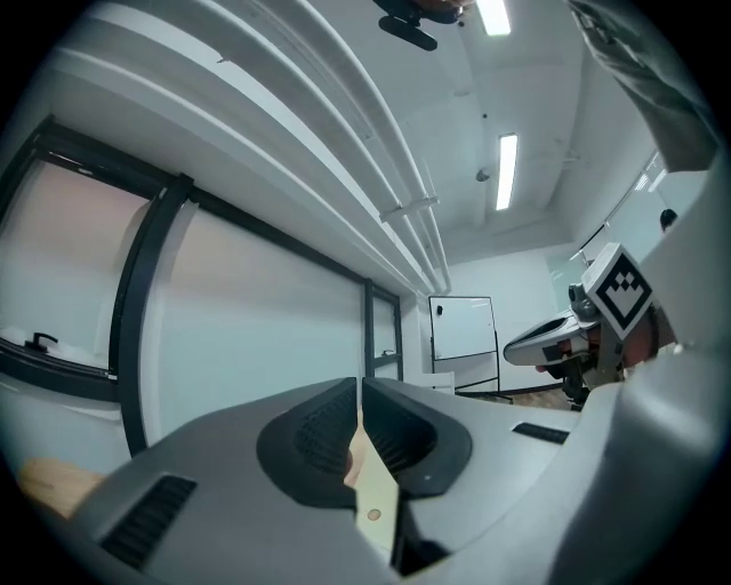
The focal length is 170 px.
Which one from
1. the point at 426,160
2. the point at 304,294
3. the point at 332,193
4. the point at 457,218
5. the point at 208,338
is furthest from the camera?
the point at 457,218

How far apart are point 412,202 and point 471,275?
252.0 cm

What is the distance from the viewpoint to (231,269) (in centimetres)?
73.8

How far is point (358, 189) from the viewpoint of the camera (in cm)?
95.3

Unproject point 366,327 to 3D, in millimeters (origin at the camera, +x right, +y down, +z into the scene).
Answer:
(44, 344, 1665)

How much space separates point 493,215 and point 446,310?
223.5 cm

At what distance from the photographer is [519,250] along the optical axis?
97.82 inches

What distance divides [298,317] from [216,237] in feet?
2.165

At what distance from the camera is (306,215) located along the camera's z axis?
84.3cm

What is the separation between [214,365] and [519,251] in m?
4.196

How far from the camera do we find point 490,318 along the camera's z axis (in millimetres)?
2224

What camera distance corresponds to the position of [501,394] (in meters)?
2.073

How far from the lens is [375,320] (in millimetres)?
1891

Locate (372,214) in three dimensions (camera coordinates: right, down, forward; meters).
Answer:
(0.083, -0.570, 1.179)

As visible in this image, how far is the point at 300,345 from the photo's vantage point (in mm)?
1040

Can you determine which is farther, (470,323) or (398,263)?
(470,323)

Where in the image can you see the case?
(374, 503)

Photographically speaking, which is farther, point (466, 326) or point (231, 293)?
point (466, 326)
